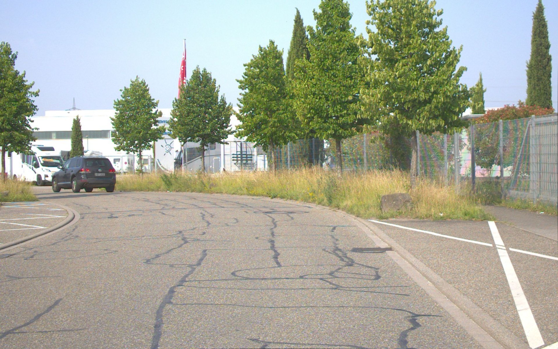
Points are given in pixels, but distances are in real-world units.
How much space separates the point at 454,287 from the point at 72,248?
7.79 metres

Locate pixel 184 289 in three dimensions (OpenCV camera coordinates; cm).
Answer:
(-103, 131, 1109)

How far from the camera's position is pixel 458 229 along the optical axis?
18.2m

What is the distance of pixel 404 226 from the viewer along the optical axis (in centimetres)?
1958

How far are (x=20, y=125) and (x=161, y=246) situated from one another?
22111 millimetres

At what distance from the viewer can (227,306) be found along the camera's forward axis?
32.7 ft

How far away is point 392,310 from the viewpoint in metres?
9.74

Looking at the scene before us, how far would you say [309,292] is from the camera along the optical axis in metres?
10.9

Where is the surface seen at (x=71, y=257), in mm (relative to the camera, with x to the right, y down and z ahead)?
(-3082, 1296, 14948)

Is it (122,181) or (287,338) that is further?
(122,181)

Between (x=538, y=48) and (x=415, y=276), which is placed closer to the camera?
(x=415, y=276)

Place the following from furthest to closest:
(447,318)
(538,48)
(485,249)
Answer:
(538,48), (485,249), (447,318)

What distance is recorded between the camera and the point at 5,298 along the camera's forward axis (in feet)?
35.9

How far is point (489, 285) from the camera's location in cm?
1121

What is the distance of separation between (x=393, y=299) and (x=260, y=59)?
27856 millimetres

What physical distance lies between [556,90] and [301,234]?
2729cm

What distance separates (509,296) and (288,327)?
2.69 m

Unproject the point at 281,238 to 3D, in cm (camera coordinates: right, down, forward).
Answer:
(8, 119, 1787)

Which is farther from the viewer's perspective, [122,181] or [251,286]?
[122,181]

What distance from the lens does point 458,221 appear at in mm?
20272

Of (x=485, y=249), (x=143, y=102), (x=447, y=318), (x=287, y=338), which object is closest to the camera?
(x=287, y=338)

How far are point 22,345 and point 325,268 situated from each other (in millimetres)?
5699

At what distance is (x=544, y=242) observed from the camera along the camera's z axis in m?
15.5
